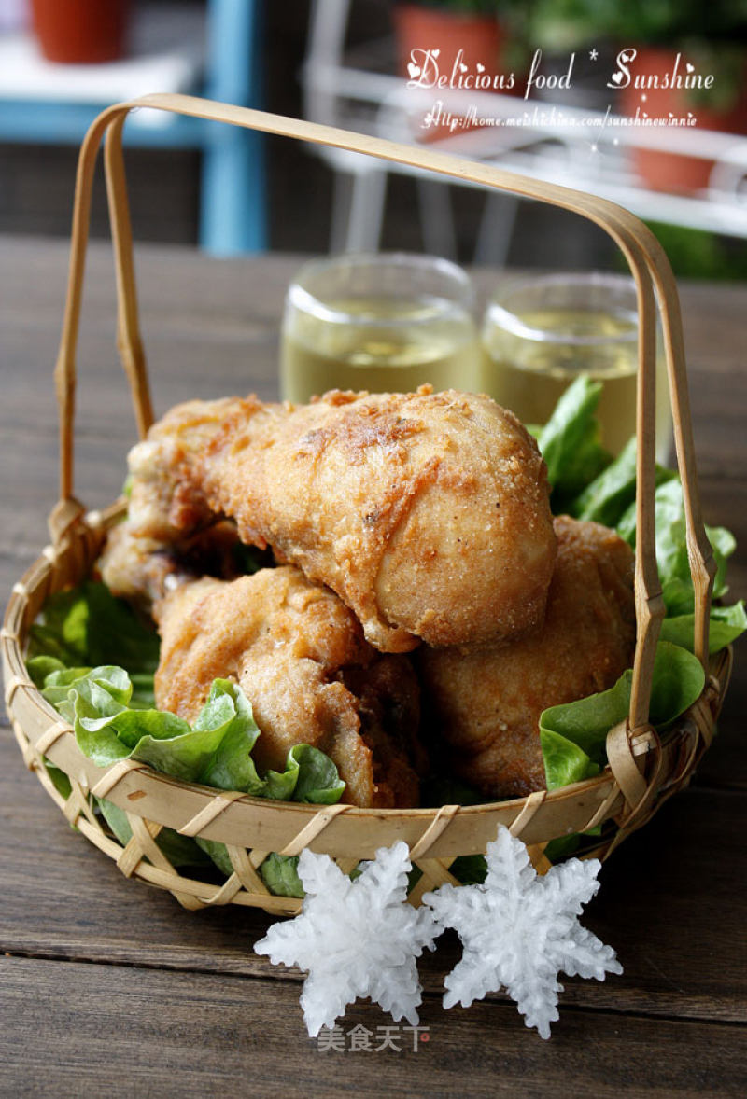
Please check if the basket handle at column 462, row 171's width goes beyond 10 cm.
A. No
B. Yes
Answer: B
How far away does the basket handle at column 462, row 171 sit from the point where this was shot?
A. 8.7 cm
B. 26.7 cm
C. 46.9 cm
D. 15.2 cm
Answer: C
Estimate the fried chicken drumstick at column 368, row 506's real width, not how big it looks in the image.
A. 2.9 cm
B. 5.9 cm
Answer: B
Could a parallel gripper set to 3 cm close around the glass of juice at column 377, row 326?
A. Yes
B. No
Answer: B
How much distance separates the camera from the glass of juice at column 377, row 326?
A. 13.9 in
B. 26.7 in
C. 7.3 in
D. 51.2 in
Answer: B
